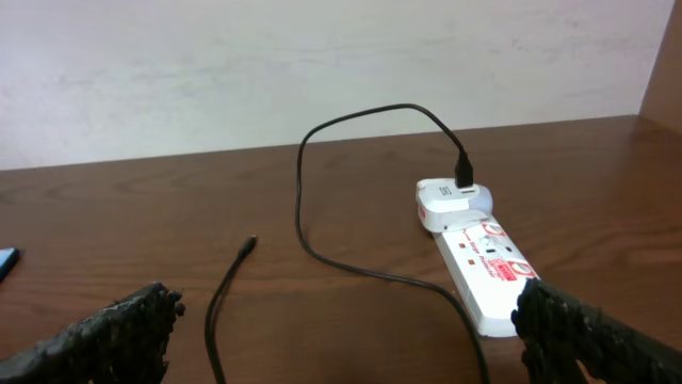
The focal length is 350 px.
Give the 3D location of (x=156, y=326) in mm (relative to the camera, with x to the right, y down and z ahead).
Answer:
(-48, 36, 90)

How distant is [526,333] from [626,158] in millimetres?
538

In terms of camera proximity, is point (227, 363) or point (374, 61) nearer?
point (227, 363)

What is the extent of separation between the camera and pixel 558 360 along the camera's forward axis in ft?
0.244

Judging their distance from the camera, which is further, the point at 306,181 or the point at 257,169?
the point at 257,169

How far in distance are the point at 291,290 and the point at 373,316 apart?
83 millimetres

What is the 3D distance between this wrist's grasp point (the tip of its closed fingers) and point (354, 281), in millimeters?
242

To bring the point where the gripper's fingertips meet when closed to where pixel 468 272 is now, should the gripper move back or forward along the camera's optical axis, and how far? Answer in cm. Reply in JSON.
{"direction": "forward", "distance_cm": 19.8}

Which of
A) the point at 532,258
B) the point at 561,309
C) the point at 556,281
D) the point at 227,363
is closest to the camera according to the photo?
the point at 561,309

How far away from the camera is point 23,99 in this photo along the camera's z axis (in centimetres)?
56.0

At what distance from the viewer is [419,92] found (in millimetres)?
580

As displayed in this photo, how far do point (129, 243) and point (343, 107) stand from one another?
14.73 inches

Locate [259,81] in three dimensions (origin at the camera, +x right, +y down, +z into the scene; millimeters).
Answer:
(-127, -176, 559)

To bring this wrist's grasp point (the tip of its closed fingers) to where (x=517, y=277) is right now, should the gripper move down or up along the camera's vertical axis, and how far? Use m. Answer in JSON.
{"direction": "down", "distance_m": 0.036}

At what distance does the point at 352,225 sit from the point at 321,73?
0.917 ft

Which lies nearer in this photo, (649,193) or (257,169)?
(649,193)

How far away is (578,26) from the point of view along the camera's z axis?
1.751 feet

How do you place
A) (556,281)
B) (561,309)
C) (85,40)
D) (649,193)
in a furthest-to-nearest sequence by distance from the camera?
(85,40), (649,193), (556,281), (561,309)

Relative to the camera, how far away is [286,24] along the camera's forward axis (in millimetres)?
517

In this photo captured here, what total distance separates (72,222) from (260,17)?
39.0 centimetres

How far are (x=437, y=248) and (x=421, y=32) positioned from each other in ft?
1.155

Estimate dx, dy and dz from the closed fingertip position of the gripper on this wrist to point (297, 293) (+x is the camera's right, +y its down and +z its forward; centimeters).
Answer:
(-3.7, 6.1, 22.8)

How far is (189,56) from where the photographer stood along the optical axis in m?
0.535

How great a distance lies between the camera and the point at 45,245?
42.3 centimetres

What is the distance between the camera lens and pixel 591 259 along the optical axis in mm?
326

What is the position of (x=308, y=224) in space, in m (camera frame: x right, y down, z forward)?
(-0.035, 0.040, 0.413)

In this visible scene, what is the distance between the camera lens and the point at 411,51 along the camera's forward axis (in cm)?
54.7
